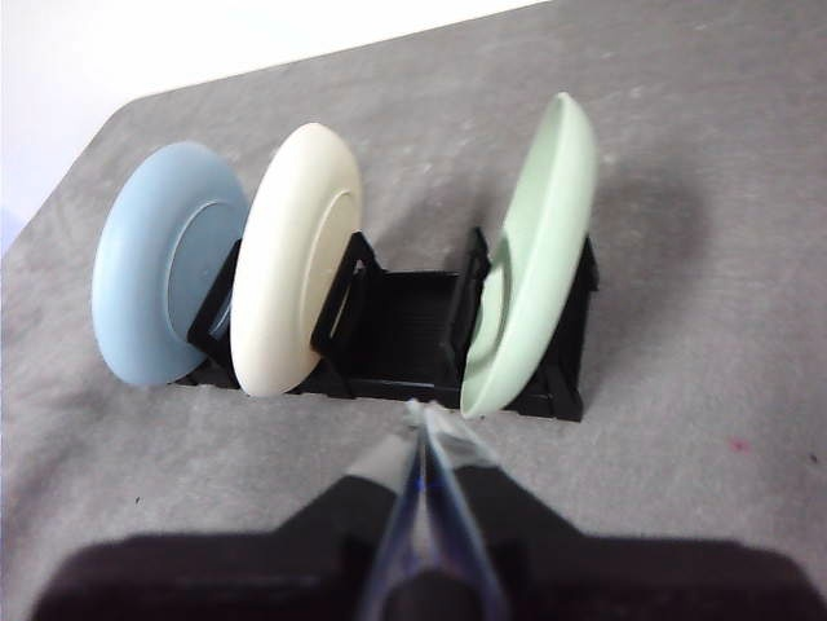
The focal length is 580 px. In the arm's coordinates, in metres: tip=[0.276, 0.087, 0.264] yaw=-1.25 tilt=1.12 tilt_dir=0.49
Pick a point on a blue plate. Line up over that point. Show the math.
Blue plate: pixel (162, 264)
Going straight down, the gripper lands: below the picture
Offset right in the picture: about -0.230 m
Offset up in the picture: about 0.226 m
Picture right, in the arm's axes = (cos(yaw), sin(yaw)) = (cos(-1.25), sin(-1.25)) = (0.315, -0.949)
Picture up, in the arm's axes = (-sin(yaw), cos(yaw)) = (0.949, 0.315)
Move = offset right * picture right + offset up * picture up = -0.230 * (0.315, -0.949) + 0.226 * (0.949, 0.315) = (0.142, 0.289) m
Goal = tip + move = (0.276, 0.087) + (0.142, 0.289) = (0.418, 0.376) m
Distance to move = sqrt(0.142^2 + 0.289^2) = 0.322 m
Lined up to begin with (within 0.02 m)? 0.322 >= 0.02, so no
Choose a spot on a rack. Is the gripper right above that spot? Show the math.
Rack: pixel (401, 329)
Going straight down, the gripper lands: below the picture
Offset right in the picture: about -0.101 m
Offset up in the picture: about 0.237 m
Picture right, in the arm's axes = (cos(yaw), sin(yaw)) = (cos(-1.25), sin(-1.25)) = (0.315, -0.949)
Picture up, in the arm's axes = (-sin(yaw), cos(yaw)) = (0.949, 0.315)
Move = offset right * picture right + offset up * picture up = -0.101 * (0.315, -0.949) + 0.237 * (0.949, 0.315) = (0.193, 0.171) m
Goal = tip + move = (0.276, 0.087) + (0.193, 0.171) = (0.469, 0.258) m
Distance to move = sqrt(0.193^2 + 0.171^2) = 0.258 m
Lined up (within 0.02 m)? 0.258 >= 0.02, so no
